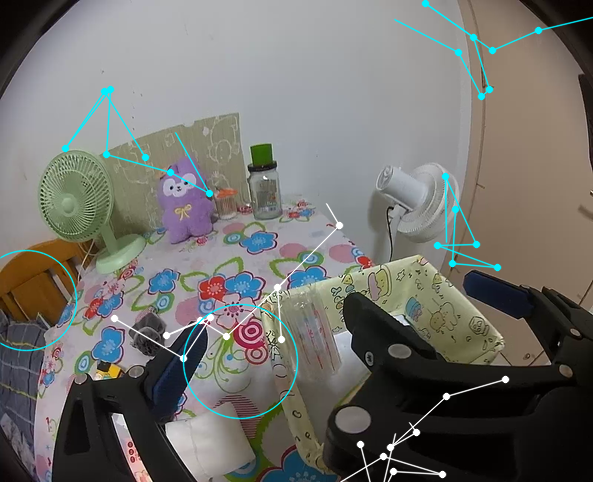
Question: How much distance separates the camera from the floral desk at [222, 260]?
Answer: 44.0 centimetres

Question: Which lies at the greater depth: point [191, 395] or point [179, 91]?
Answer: point [179, 91]

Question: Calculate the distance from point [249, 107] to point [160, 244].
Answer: 44.3 centimetres

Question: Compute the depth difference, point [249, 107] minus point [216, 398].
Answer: 30.5 centimetres

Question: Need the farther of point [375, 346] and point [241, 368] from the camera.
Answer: point [241, 368]

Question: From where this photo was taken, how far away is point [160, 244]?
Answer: 52.0 centimetres

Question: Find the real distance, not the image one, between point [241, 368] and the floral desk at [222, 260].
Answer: 24.5 centimetres

